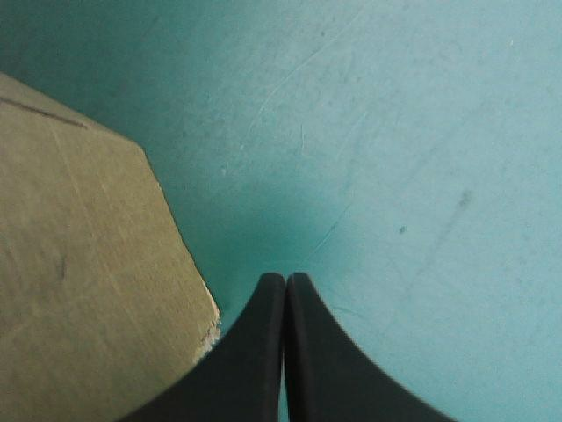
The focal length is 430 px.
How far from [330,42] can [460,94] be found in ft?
0.24

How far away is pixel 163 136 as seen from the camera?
22.9cm

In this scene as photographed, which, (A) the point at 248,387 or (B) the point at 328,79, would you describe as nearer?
(A) the point at 248,387

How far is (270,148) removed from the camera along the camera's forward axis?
0.757 feet

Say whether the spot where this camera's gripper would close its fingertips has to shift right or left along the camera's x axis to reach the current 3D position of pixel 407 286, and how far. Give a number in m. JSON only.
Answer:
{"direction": "right", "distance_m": 0.067}

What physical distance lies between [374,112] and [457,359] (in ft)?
0.46

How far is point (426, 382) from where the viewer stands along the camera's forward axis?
23.6cm

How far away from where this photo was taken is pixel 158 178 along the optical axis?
22.9cm

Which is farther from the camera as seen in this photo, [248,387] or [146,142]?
[146,142]

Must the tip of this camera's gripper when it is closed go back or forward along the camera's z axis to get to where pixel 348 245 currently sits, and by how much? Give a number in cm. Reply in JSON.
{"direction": "forward", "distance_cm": 11.1}

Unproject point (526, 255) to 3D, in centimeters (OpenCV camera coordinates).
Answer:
(13.3, 3.5, 23.6)

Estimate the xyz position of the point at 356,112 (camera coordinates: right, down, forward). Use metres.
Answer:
(0.041, -0.042, 0.232)

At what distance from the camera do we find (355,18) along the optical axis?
0.23 meters

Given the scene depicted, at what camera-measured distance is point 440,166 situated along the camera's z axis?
23.4 centimetres

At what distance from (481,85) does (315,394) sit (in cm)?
21.4

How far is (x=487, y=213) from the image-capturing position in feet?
0.77

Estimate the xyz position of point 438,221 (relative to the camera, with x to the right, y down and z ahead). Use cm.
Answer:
(8.5, 1.7, 23.4)

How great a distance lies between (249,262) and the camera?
0.23 metres

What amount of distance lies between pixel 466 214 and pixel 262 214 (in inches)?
4.33

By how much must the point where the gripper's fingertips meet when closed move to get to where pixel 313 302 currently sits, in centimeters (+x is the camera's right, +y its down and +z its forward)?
(0.6, -0.6, -2.2)

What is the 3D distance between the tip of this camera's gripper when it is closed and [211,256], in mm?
115

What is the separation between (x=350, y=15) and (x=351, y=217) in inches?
4.22

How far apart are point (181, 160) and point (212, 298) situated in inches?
2.95

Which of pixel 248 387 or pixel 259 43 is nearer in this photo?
pixel 248 387

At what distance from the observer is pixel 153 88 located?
0.23 m
